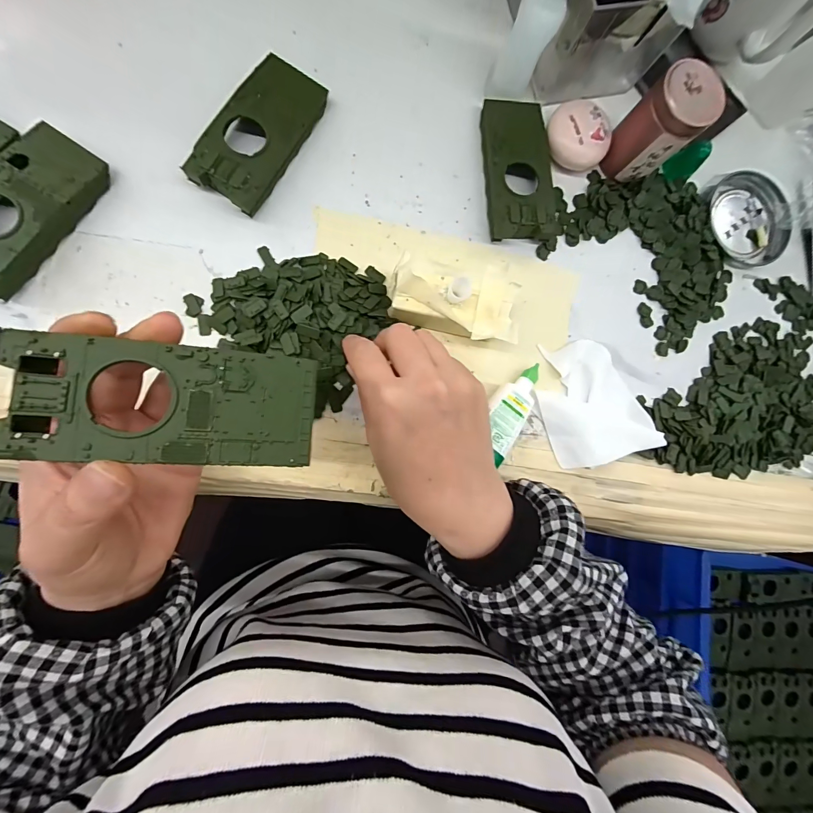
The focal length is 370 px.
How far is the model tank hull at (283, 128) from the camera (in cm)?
24.7
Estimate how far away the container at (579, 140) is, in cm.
28.0
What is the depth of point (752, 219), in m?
0.31
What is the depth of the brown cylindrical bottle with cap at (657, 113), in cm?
26.4
